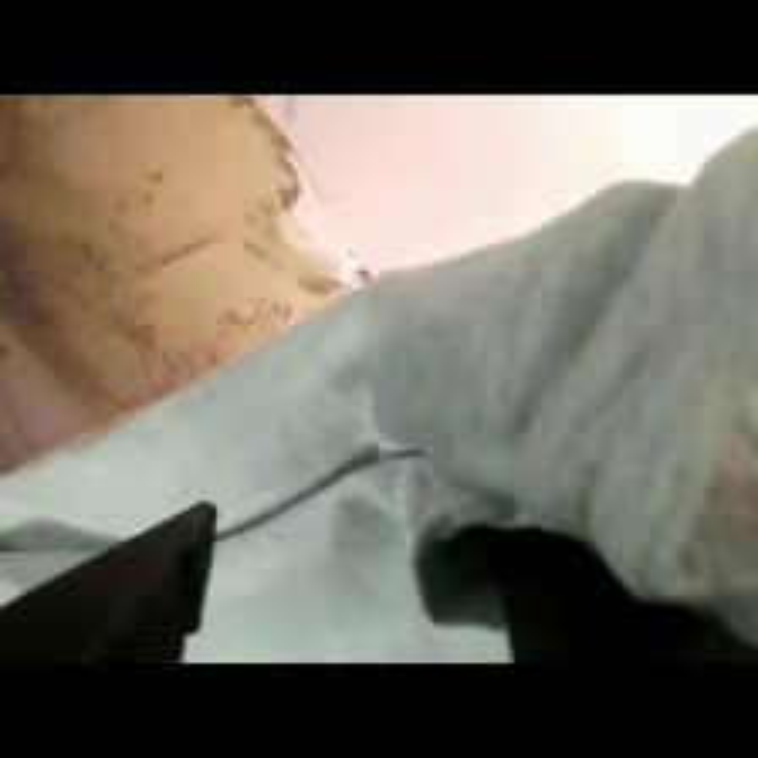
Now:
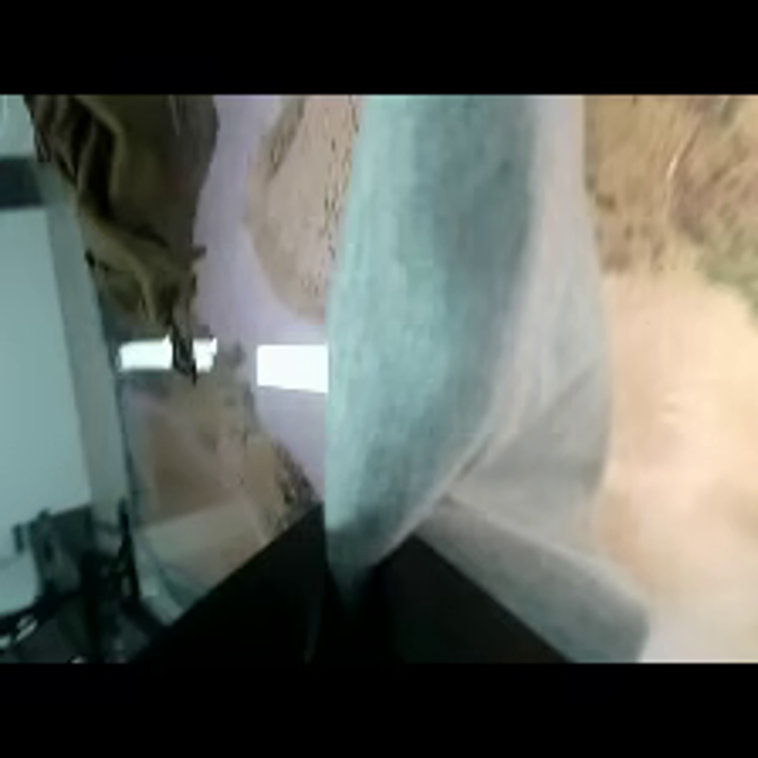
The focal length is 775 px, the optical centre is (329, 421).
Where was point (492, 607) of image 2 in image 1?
on the gripper
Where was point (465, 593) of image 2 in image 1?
on the gripper
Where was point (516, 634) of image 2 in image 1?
on the gripper
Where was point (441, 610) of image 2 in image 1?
on the gripper
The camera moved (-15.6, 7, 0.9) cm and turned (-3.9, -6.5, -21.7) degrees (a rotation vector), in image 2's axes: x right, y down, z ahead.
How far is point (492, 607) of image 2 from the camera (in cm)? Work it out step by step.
Match in image 1: it moves with the camera, so can't triangulate
Estimated depth ≈ 11.3 cm
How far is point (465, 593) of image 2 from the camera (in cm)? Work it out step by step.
Match in image 1: it moves with the camera, so can't triangulate
Estimated depth ≈ 11.9 cm
